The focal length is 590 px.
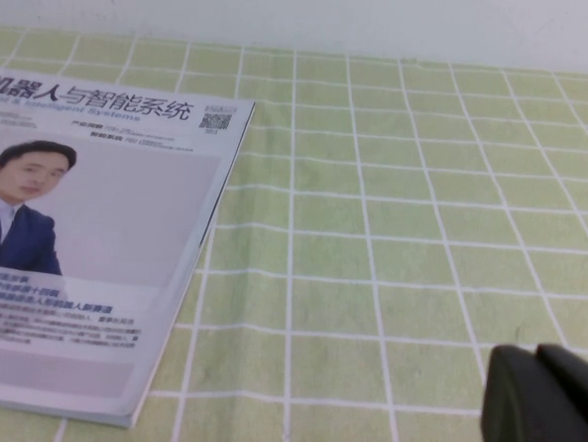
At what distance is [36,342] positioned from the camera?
289mm

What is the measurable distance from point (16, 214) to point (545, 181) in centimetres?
36.2

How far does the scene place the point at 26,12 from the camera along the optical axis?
1.813ft

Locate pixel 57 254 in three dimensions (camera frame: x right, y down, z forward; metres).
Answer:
(-0.134, 0.019, 0.336)

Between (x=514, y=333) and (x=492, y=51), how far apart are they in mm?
346

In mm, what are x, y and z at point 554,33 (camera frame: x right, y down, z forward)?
(244, -176, 569)

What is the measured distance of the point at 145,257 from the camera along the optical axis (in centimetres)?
34.2

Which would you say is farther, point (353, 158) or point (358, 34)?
point (358, 34)

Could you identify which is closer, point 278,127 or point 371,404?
point 371,404

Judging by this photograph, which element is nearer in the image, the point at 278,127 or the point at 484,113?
the point at 278,127

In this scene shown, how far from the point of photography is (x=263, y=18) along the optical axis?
557mm

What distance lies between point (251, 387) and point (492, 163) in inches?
10.69

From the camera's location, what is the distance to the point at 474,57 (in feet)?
1.914

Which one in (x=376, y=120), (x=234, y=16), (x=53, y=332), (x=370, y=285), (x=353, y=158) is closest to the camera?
(x=53, y=332)

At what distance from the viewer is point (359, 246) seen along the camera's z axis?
0.367 m

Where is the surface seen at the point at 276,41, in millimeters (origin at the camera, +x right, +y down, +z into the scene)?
(-17, -171, 572)

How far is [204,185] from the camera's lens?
1.312 feet

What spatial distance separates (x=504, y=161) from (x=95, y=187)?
0.978 feet

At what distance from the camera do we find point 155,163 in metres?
0.414

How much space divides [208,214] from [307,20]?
265mm

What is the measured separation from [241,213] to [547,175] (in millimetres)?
234

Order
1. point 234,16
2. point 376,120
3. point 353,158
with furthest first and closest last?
point 234,16
point 376,120
point 353,158

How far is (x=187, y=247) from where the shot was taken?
0.351 metres
